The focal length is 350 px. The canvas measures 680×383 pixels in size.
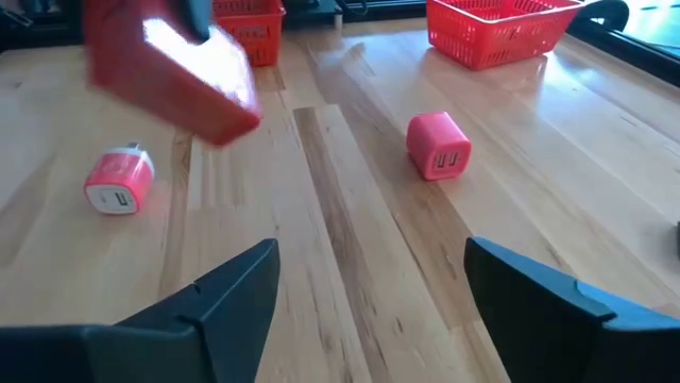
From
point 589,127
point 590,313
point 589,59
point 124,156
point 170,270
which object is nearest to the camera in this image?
point 590,313

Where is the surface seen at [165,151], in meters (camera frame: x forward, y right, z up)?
(0.276, -0.146, 0.032)

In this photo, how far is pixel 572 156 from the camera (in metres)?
0.277

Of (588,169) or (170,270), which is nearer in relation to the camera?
(170,270)

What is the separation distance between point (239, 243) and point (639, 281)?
0.234 meters

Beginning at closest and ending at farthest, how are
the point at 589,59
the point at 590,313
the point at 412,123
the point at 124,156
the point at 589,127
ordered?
the point at 590,313 < the point at 124,156 < the point at 412,123 < the point at 589,127 < the point at 589,59

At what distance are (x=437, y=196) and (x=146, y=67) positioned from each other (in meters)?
0.191

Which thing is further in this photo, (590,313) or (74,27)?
(74,27)

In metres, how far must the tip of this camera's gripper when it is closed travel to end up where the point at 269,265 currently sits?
0.036

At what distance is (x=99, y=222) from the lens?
0.723 ft

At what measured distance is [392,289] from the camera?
0.621 feet

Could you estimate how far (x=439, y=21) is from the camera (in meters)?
0.402

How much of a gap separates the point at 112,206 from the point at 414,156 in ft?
0.684

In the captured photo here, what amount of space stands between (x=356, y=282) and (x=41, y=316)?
16.3cm

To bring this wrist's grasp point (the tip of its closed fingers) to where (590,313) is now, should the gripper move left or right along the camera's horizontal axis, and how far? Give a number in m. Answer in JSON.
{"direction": "right", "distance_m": 0.033}

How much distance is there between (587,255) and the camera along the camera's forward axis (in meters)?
0.207

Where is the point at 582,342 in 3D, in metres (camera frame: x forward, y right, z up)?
(0.062, 0.043, -0.027)

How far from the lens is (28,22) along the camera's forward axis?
1.348 ft

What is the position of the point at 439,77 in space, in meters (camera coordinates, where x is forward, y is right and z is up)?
(0.377, 0.101, 0.124)

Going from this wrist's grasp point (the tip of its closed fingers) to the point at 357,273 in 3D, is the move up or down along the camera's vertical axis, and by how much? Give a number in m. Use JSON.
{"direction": "down", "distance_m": 0.029}

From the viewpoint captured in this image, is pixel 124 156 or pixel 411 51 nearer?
pixel 124 156

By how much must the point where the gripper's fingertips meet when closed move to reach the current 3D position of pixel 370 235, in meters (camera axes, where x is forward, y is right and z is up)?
(0.107, 0.004, -0.009)

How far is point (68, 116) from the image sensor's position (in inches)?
12.23

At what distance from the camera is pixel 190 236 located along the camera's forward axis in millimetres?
214

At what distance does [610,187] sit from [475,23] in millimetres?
207

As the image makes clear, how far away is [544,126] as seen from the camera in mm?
310

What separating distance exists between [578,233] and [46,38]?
0.592 m
